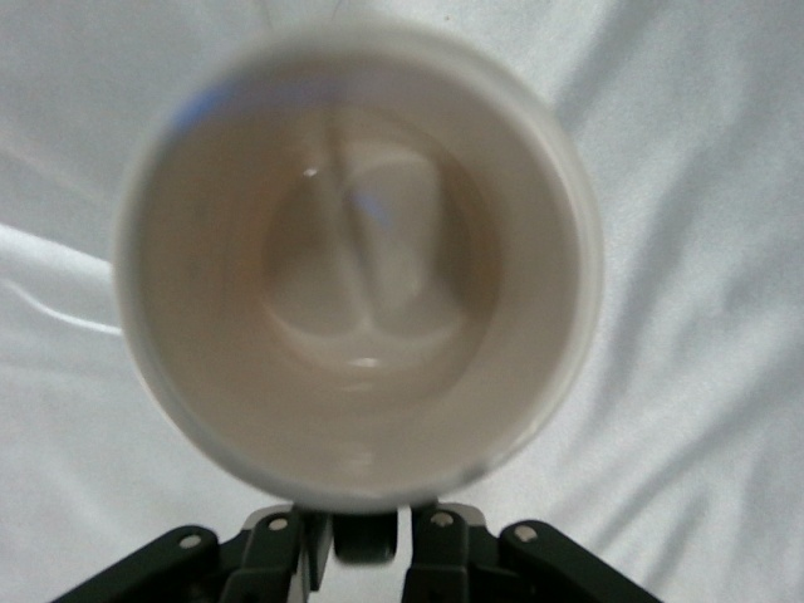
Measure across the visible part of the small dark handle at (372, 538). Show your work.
Real size ≈ 1.6 cm
Endpoints: (334, 541), (397, 537)
Size in pixels = √((397 - 334)² + (541 - 537)²) = 63 px
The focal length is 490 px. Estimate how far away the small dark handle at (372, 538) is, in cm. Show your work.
Distance = focal length × real size / size in pixels = 490 × 1.6 / 63 = 12.4 cm
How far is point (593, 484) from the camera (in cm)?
19.4
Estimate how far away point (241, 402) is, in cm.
10.9
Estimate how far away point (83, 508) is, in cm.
18.6
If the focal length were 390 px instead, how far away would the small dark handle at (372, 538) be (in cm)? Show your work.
Distance = focal length × real size / size in pixels = 390 × 1.6 / 63 = 9.9 cm
